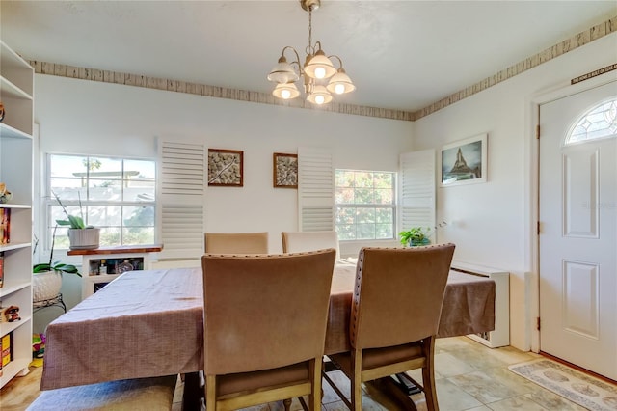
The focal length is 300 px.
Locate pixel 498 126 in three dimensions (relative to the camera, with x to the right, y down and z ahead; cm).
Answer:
(187, -77, 293)

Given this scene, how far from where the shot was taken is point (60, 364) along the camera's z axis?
3.57ft

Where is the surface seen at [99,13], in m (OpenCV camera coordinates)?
(-1.43, -1.31, 2.05)

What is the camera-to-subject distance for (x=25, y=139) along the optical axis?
222 cm

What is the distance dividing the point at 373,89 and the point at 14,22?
3057 mm

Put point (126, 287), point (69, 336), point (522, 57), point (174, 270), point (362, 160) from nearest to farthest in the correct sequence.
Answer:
point (69, 336)
point (126, 287)
point (174, 270)
point (522, 57)
point (362, 160)

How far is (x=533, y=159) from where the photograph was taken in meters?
2.60

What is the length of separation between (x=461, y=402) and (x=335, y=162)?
263 cm

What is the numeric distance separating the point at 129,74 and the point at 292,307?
2.98 meters

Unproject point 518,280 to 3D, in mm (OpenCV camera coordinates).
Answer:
(1854, 660, 2643)

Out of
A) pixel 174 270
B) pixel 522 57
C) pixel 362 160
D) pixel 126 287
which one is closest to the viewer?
pixel 126 287

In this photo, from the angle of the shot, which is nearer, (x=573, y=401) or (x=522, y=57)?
(x=573, y=401)

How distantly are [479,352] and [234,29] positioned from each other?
3.31 metres

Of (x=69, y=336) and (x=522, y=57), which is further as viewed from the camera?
(x=522, y=57)

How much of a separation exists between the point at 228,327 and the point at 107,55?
270 centimetres

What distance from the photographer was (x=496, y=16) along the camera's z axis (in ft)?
6.79

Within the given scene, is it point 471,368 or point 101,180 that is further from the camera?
point 101,180

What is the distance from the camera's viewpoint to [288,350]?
1239 mm

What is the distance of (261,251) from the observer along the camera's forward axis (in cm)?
236

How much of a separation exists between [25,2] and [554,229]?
13.7 feet

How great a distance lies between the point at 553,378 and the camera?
85.0 inches

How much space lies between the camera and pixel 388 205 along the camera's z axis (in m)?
4.09

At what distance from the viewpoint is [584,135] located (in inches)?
89.2
